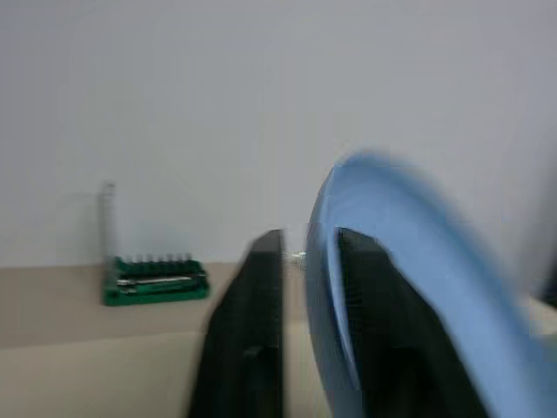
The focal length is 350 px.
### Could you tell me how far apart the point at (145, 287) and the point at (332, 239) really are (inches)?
18.8

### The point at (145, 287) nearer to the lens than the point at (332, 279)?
No

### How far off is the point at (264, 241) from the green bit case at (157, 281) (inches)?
19.0

